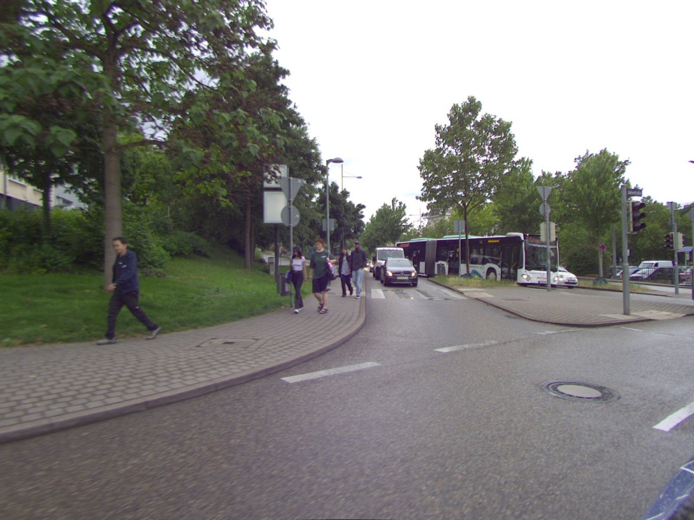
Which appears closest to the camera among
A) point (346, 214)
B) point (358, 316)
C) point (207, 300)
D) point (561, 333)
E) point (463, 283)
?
point (561, 333)

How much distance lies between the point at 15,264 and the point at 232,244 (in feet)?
116

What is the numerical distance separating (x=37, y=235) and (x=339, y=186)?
2869cm

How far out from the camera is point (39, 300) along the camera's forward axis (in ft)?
27.5

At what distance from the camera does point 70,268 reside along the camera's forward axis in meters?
13.4

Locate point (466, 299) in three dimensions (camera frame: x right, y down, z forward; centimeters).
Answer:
(417, 132, 1491)

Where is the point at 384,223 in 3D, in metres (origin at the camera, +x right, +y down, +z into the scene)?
(5.52, -5.03, 61.86)

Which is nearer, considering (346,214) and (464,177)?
(464,177)

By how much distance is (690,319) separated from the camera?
1130 cm

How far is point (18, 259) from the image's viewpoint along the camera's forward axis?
468 inches

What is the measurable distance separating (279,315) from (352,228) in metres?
37.8

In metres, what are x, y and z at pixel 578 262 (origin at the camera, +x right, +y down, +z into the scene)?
(21.97, 0.20, 40.71)

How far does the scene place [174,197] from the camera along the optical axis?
29168mm

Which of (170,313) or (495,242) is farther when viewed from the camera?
(495,242)

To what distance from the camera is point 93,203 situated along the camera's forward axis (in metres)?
12.7

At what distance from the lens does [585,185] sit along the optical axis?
26600 millimetres

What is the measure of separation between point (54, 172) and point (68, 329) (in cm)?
1115

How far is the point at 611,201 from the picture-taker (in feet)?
81.3

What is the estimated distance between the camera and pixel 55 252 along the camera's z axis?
48.0 ft

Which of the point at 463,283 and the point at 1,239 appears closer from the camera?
the point at 1,239

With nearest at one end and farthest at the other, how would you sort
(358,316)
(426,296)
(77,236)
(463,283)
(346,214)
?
(358,316), (77,236), (426,296), (463,283), (346,214)

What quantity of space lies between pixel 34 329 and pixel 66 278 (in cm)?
528

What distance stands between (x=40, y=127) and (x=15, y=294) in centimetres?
373
